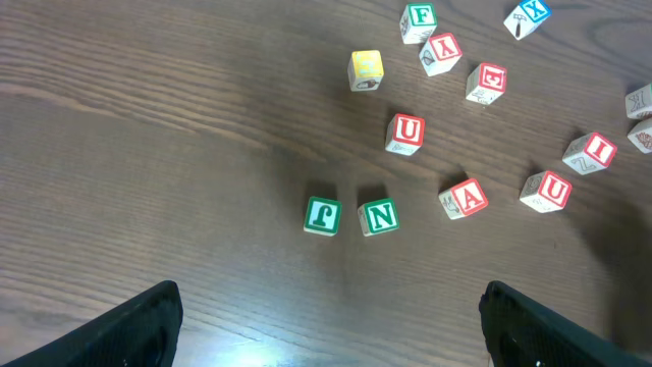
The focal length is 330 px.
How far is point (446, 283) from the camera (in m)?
0.331
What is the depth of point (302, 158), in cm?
34.7
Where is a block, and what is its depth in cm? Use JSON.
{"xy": [589, 154], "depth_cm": 34.5}
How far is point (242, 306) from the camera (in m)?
0.308
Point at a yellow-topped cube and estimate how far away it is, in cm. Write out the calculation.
Pixel: (365, 69)
Endpoints: (364, 51), (367, 90)
Size in the image = sqrt((367 - 364)**2 + (90 - 51)**2) = 39 px
Real size ~ 4.0 cm
Distance from the camera = focal length * real size / size in the image = 330 * 4.0 / 39 = 33.8 cm
